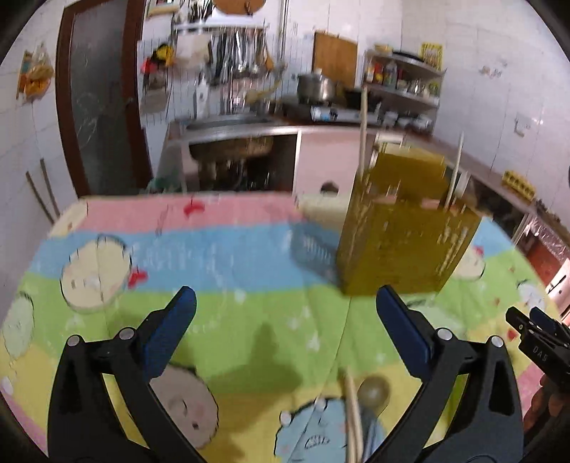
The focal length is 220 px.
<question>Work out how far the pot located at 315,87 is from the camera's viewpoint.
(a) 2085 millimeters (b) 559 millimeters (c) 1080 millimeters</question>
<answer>(c) 1080 millimeters</answer>
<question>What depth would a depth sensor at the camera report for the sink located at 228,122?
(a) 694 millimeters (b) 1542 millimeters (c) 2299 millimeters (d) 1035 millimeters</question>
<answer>(d) 1035 millimeters</answer>
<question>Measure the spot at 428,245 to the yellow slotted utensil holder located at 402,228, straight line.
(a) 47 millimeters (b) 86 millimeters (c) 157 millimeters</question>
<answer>(a) 47 millimeters</answer>
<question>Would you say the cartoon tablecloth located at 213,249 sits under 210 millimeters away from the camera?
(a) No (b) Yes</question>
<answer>(a) No</answer>
